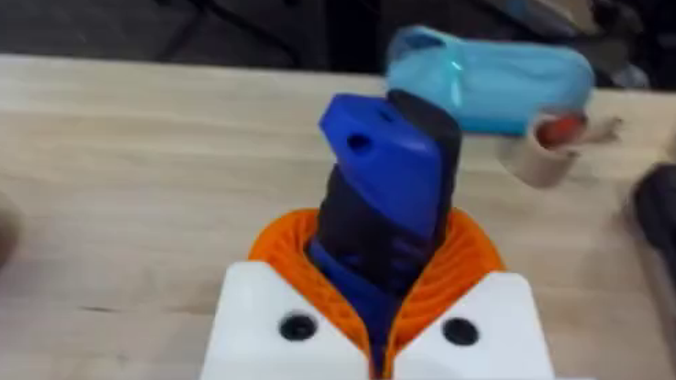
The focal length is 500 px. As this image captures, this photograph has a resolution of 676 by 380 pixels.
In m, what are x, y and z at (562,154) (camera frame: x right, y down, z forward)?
(0.239, -0.038, 0.521)

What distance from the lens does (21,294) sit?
503 mm

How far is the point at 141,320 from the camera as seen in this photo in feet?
1.60

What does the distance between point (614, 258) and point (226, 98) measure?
485 millimetres

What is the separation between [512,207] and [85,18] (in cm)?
204.6

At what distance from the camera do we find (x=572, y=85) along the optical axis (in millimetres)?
555

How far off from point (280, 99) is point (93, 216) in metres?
0.25

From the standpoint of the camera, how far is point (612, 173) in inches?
22.76

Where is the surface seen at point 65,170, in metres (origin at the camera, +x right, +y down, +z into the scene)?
(-0.305, -0.021, 0.578)

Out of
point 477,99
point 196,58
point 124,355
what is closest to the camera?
point 124,355

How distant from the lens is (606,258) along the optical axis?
0.52m

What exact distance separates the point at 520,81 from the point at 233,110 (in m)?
0.34

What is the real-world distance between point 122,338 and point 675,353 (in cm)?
53.0

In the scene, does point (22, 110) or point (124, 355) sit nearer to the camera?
point (124, 355)

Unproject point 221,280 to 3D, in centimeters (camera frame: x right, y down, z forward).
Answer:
(-11.6, 9.1, 50.8)

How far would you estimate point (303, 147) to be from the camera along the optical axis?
594 mm

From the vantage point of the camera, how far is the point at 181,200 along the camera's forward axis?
1.826ft

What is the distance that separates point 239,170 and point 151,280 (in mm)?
150

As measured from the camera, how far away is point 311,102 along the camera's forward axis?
0.63 metres

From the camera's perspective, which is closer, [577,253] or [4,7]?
[577,253]

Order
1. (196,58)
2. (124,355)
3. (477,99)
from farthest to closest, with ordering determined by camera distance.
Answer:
(196,58) → (477,99) → (124,355)

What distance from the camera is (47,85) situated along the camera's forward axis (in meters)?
0.64

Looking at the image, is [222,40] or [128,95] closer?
[128,95]
